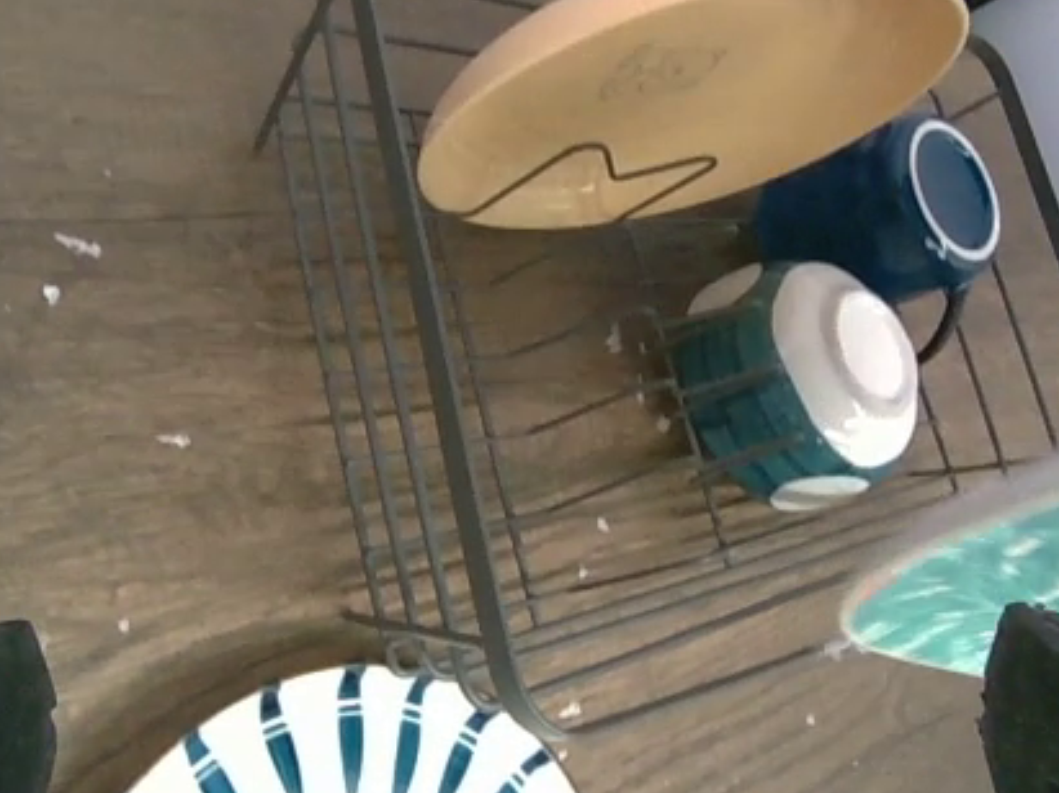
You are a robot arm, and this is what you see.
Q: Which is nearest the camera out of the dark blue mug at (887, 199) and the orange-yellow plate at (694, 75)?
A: The orange-yellow plate.
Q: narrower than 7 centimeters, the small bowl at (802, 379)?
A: no
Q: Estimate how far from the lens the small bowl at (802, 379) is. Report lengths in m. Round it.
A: Depth: 0.41 meters.
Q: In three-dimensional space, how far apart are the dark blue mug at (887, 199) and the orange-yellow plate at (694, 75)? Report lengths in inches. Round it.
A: My estimate is 5 inches.
